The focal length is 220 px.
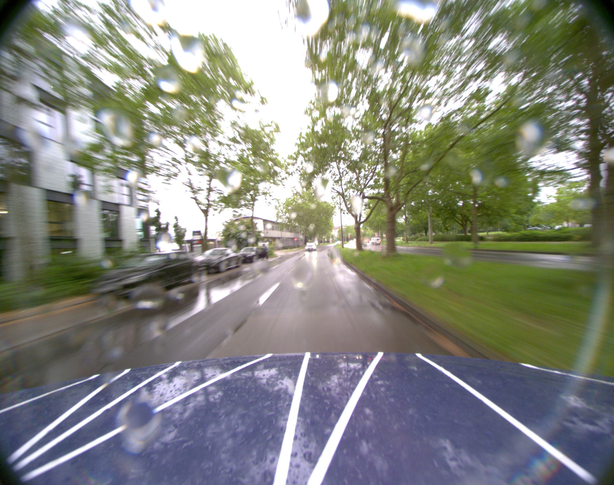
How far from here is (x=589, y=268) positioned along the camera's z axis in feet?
12.7

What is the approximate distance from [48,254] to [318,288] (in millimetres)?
10084

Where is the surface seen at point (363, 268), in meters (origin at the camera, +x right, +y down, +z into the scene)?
(3.50, 1.48, 13.62)

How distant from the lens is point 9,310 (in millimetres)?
5715

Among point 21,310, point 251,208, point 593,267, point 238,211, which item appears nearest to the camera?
point 593,267

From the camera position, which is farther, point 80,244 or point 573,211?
point 573,211

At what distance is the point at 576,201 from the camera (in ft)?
125

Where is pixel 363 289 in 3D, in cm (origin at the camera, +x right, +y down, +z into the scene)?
(223, 180, 875)

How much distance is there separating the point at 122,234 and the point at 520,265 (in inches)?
1275

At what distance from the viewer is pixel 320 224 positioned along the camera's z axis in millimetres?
66181

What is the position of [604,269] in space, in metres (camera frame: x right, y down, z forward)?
(5.06, 0.41, 3.69)

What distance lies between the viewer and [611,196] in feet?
11.7

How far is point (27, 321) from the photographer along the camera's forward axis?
546 cm

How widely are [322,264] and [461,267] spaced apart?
11070mm

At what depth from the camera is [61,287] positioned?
7282mm

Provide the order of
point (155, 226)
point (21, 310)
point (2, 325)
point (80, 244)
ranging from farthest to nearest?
point (155, 226) > point (80, 244) > point (21, 310) > point (2, 325)

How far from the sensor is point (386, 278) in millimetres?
9534

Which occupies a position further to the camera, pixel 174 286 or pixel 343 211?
pixel 343 211

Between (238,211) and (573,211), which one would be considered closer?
(238,211)

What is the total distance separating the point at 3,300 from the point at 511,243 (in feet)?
135

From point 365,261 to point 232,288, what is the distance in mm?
11231

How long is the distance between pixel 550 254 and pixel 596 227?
17.3 m

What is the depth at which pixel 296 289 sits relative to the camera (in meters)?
7.82
